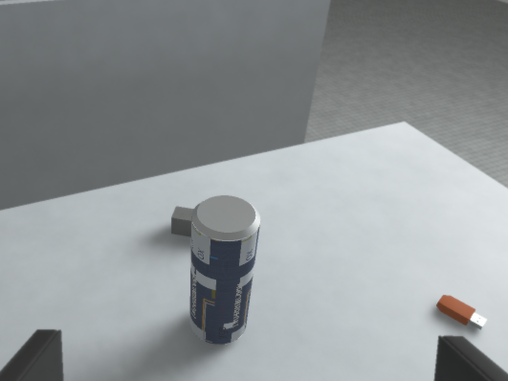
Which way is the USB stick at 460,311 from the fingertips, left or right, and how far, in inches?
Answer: right: 9.0 inches
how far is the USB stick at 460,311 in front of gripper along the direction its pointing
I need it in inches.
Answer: 12.5 inches
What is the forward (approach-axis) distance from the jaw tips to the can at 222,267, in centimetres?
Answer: 23.1 centimetres
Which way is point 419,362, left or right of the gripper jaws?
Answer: right
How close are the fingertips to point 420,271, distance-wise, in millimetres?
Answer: 441 millimetres
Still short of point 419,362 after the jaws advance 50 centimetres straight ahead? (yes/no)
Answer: no
